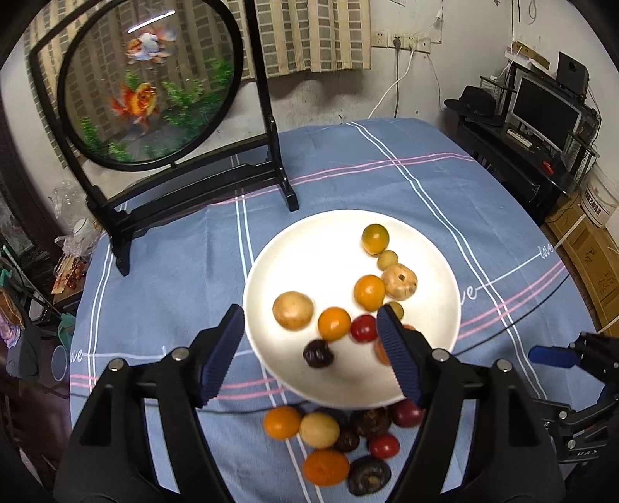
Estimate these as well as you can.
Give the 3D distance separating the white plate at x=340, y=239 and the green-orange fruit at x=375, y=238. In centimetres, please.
It's about 5.1 centimetres.
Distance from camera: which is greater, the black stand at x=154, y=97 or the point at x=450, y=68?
The point at x=450, y=68 lies farther out.
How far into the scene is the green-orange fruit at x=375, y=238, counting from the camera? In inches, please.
The depth is 11.6 inches.
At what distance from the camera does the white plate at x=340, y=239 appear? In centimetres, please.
It's about 32.6 centimetres away.
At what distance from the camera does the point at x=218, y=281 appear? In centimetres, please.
Its depth is about 31.2 centimetres.
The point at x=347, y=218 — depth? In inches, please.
Depth: 13.0 inches.
